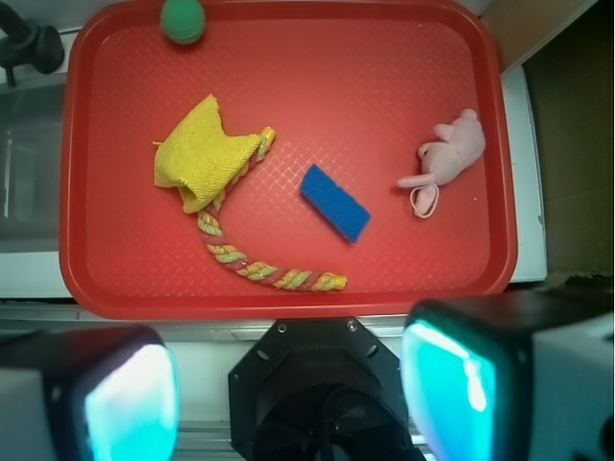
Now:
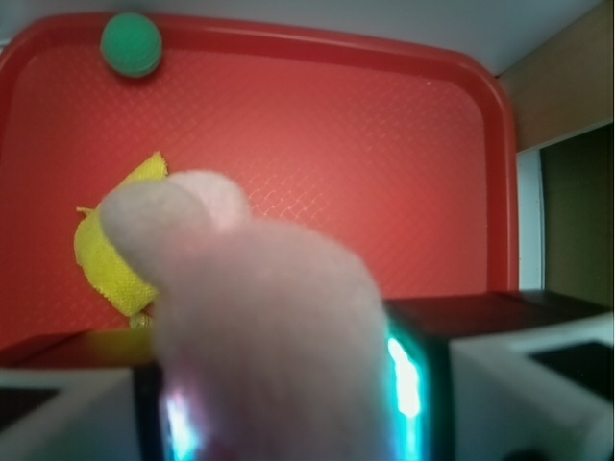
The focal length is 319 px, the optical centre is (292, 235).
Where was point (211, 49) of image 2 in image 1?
[242, 17]
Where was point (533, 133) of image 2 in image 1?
[509, 51]
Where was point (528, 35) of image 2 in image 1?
out of view
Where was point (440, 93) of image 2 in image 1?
[431, 33]
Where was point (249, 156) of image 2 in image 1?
[278, 95]
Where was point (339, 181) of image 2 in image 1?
[352, 109]
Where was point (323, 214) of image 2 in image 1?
[341, 136]
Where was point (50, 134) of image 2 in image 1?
[126, 93]
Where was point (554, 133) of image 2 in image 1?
[523, 46]
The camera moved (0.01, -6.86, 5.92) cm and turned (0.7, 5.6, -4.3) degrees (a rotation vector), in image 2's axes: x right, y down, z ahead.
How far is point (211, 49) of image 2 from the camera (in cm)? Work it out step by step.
Match in image 1: (242, 17)
Lens distortion: too large to triangulate
Depth by eye: about 22.6 cm
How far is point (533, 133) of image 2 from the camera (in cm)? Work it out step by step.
Match in image 1: (509, 51)
Lens distortion: too large to triangulate
Depth by eye: about 21.5 cm
